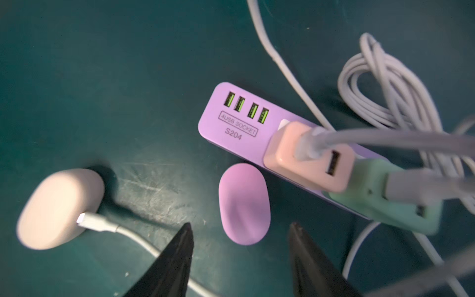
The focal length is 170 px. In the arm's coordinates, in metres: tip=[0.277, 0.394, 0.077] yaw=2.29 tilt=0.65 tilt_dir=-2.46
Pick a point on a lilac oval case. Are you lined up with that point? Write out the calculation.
Lilac oval case: pixel (244, 200)
Going straight down, the gripper lands at: (237, 217)
Error right in the image ≈ 0.005 m
Error up in the image ≈ 0.012 m
Image right, in the arm's axes = (cos(yaw), sin(yaw)) = (cos(2.29), sin(2.29)) = (-0.659, 0.752)
Image up, in the arm's axes = (-sin(yaw), cos(yaw)) = (-0.752, -0.659)
Move = error right × image right + error up × image up = 0.005 × (-0.659, 0.752) + 0.012 × (-0.752, -0.659) = (-0.012, -0.004) m
Goal = tip + move = (0.277, 0.394) + (-0.012, -0.004) = (0.265, 0.390) m
Distance to move = √((-0.012)² + (-0.004)²) = 0.013 m
Lined up (within 0.02 m)? 0.013 < 0.02, so yes
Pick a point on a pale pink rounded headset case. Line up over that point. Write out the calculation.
Pale pink rounded headset case: pixel (56, 206)
Going straight down, the gripper lands at: (237, 217)
Error right in the image ≈ -0.141 m
Error up in the image ≈ 0.006 m
Image right, in the arm's axes = (cos(yaw), sin(yaw)) = (cos(2.29), sin(2.29)) = (-0.659, 0.752)
Image up, in the arm's axes = (-sin(yaw), cos(yaw)) = (-0.752, -0.659)
Move = error right × image right + error up × image up = -0.141 × (-0.659, 0.752) + 0.006 × (-0.752, -0.659) = (0.088, -0.110) m
Goal = tip + move = (0.277, 0.394) + (0.088, -0.110) = (0.365, 0.284) m
Distance to move = √(0.088² + (-0.110)²) = 0.141 m
Lined up already (within 0.02 m)? 0.141 ≥ 0.02, so no
